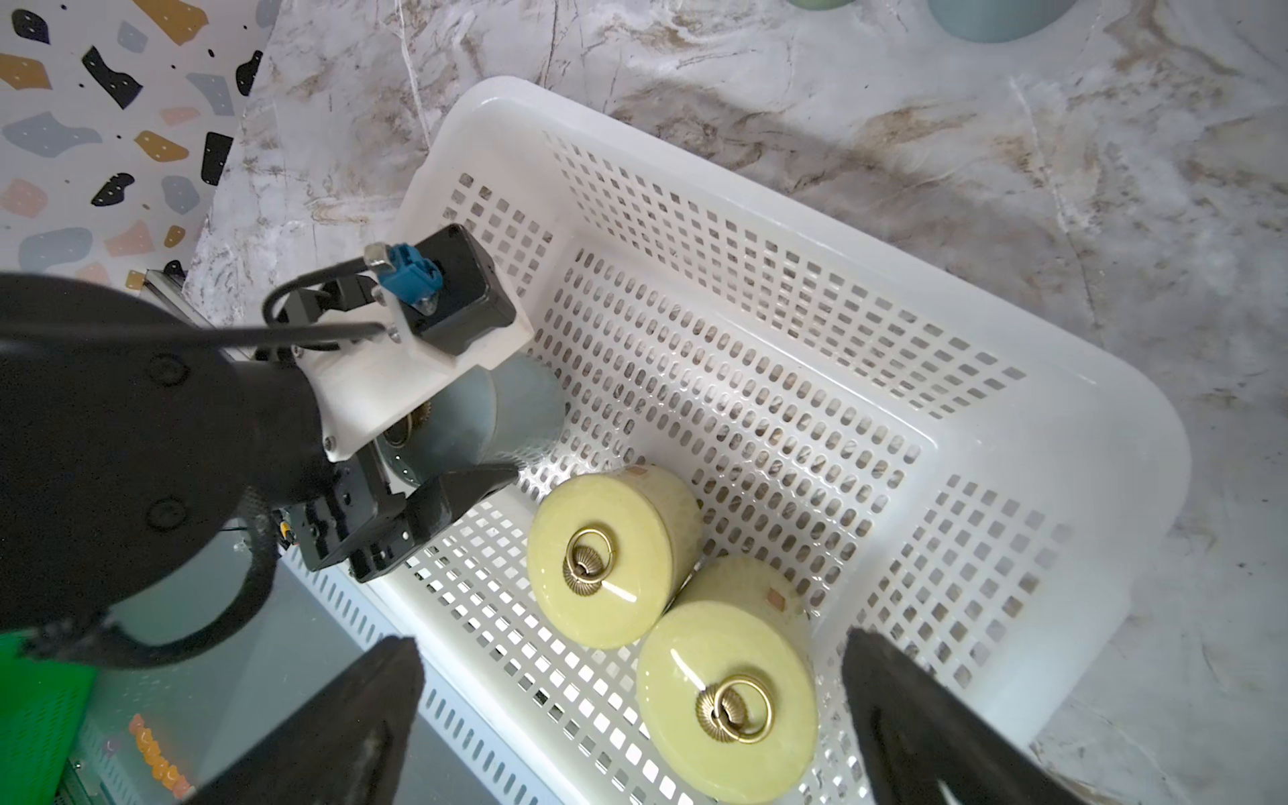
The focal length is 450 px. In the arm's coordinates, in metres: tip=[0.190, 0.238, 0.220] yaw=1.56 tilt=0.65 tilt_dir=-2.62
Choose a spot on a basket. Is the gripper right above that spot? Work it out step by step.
Basket: pixel (835, 244)
Going straight down, the gripper lands at: (754, 515)
Offset right in the picture ≈ 0.046 m
Offset up in the picture ≈ 0.116 m
Picture right, in the arm's axes = (cos(yaw), sin(yaw)) = (cos(1.56), sin(1.56)) = (0.011, 1.000)
Picture up, in the arm's axes = (-sin(yaw), cos(yaw)) = (-1.000, 0.011)
Move = offset right × picture right + offset up × picture up = 0.046 × (0.011, 1.000) + 0.116 × (-1.000, 0.011) = (-0.115, 0.047) m
Goal = tip + move = (0.190, 0.238) + (-0.115, 0.047) = (0.075, 0.285) m
Length of the move = √((-0.115)² + 0.047²) = 0.124 m
Lined up (within 0.02 m)? 0.124 ≥ 0.02, so no
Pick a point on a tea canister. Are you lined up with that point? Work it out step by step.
Tea canister: pixel (504, 412)
Going straight down, the gripper lands at: (754, 515)
Offset right in the picture ≈ -0.124 m
Offset up in the picture ≈ 0.057 m
Picture right, in the arm's axes = (cos(yaw), sin(yaw)) = (cos(1.56), sin(1.56)) = (0.011, 1.000)
Picture up, in the arm's axes = (-sin(yaw), cos(yaw)) = (-1.000, 0.011)
Move = offset right × picture right + offset up × picture up = -0.124 × (0.011, 1.000) + 0.057 × (-1.000, 0.011) = (-0.058, -0.123) m
Goal = tip + move = (0.190, 0.238) + (-0.058, -0.123) = (0.132, 0.115) m
Length of the move = √((-0.058)² + (-0.123)²) = 0.136 m
Lined up (within 0.02 m)? 0.136 ≥ 0.02, so no
